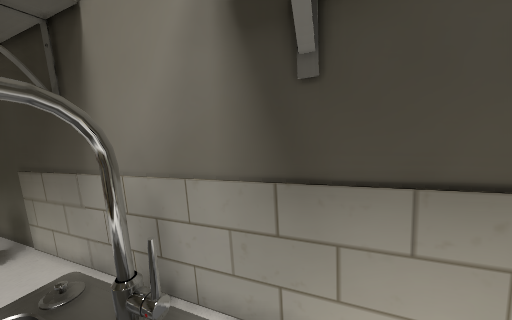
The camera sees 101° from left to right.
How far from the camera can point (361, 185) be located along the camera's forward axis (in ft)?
0.786

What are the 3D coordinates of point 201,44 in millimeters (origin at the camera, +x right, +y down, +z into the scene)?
(-76, -160, 294)

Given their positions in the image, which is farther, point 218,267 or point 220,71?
point 218,267

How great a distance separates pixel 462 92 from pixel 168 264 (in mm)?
466

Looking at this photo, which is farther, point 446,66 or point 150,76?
point 150,76

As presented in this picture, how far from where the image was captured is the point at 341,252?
0.254m

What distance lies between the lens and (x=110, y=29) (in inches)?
14.16

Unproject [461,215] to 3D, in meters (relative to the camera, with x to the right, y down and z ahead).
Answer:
(0.197, 0.053, 0.203)

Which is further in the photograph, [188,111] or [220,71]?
[188,111]

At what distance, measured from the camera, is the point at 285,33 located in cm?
24.8

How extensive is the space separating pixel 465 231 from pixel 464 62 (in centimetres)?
15.7

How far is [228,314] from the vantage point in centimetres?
34.1

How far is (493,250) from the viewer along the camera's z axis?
19.7 cm

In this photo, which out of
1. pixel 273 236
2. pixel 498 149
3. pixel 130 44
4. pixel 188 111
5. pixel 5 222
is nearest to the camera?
pixel 498 149

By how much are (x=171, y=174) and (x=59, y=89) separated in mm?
329

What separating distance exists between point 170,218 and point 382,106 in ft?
1.141

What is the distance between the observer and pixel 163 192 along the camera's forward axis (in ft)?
1.177

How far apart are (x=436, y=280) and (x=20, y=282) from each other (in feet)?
2.460

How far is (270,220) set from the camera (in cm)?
28.6

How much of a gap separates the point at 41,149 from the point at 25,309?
13.31 inches

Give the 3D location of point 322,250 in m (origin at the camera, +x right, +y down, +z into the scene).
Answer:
(0.082, 0.112, 0.263)

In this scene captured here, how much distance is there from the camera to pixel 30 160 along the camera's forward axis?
542mm

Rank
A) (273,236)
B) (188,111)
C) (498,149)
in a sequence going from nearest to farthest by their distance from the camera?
(498,149) < (273,236) < (188,111)
